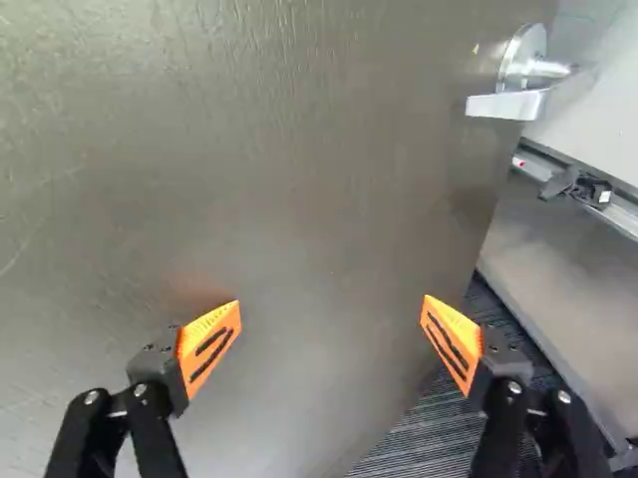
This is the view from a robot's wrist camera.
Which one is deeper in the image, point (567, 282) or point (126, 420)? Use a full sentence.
Of the pair point (126, 420) and point (567, 282), the one farther out is point (567, 282).
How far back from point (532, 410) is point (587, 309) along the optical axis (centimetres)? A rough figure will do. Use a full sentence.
The offset in depth of point (587, 309) relative to point (532, 410) is 64 cm.
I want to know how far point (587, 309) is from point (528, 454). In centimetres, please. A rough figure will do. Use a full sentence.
The vector from point (587, 309) to point (528, 454) has a length of 50 cm.
